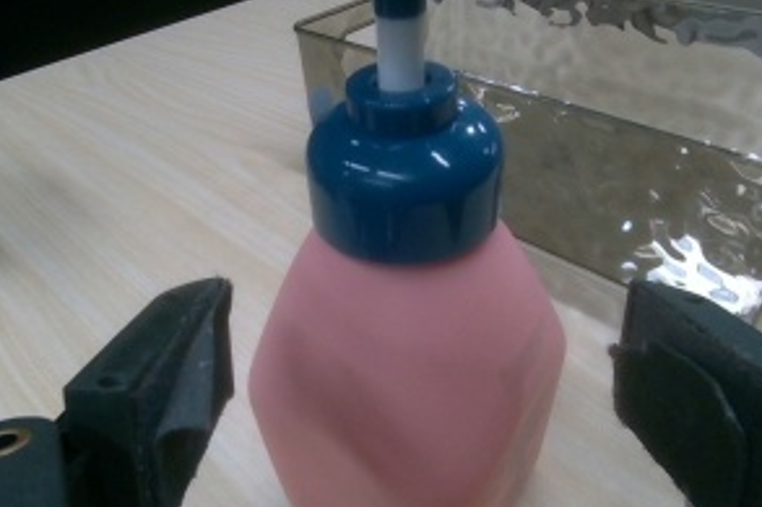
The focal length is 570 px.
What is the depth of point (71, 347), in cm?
24.7
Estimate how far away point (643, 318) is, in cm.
9.2
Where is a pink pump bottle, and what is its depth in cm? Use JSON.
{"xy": [407, 362], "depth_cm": 10.9}
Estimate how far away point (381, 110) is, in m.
0.09
